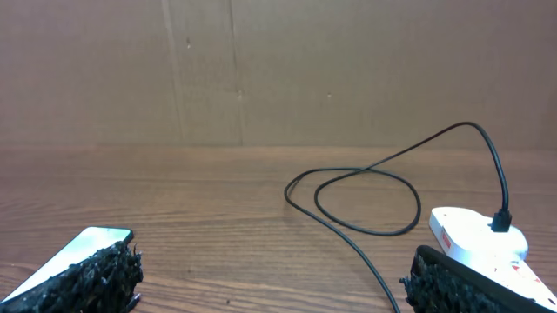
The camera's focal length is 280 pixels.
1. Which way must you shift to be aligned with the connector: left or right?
Right.
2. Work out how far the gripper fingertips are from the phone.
376 mm.
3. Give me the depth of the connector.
296 mm.
